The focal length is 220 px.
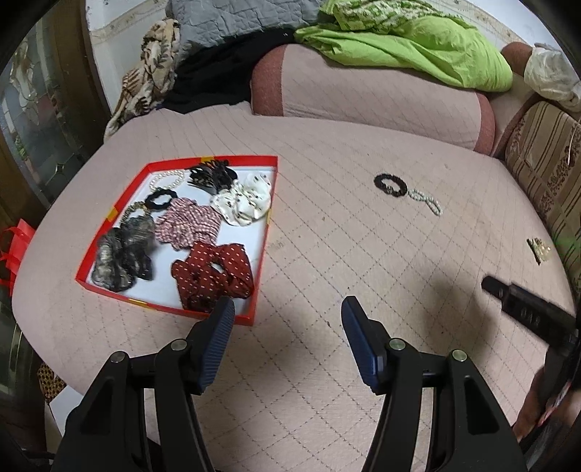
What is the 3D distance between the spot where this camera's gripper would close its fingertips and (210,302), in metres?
0.101

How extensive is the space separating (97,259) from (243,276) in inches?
7.45

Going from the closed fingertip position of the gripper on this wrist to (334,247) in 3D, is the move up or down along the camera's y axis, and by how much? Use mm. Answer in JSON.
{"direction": "up", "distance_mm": 29}

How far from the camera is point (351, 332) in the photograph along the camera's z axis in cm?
9.2

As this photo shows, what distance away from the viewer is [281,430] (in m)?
0.151

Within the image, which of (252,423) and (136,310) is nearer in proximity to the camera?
(252,423)

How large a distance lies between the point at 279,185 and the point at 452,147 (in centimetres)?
54.5

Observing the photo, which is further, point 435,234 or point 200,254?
point 435,234

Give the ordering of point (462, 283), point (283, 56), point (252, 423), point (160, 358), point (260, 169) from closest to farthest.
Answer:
1. point (160, 358)
2. point (252, 423)
3. point (462, 283)
4. point (260, 169)
5. point (283, 56)

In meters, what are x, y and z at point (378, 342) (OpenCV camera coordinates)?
(0.035, 0.039, 0.075)

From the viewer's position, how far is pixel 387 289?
240 millimetres

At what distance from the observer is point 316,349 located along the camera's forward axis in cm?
20.0

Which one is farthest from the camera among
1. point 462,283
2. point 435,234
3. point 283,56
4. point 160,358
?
point 283,56

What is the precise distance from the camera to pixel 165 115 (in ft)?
1.835

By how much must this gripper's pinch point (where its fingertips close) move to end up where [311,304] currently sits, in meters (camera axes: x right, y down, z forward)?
(0.024, 0.030, 0.100)

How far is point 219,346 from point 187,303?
0.462 feet

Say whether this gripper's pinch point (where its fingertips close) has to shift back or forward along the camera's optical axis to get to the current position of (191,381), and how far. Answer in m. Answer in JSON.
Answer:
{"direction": "back", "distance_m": 0.073}

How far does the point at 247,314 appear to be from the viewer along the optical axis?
218 mm

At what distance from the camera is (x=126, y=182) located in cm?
37.5

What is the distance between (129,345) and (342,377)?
0.765ft

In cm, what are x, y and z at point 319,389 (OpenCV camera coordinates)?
(2.9, 13.6, 17.5)

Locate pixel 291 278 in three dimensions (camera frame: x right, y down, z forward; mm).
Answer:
(3, 40, 250)

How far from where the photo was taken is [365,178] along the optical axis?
1.184 feet

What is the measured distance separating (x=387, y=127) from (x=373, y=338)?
24.99 inches

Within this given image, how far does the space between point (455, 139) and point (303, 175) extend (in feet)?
1.798

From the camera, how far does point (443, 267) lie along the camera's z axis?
254 millimetres

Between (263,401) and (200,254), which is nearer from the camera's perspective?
(263,401)
